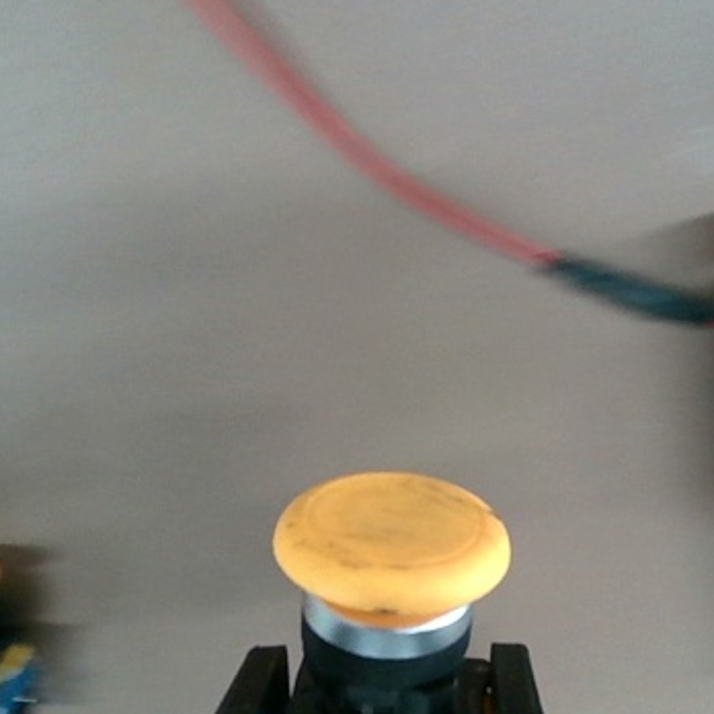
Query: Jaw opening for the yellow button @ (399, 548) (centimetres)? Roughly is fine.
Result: 4 cm
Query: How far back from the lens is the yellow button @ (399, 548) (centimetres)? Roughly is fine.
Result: 13 cm
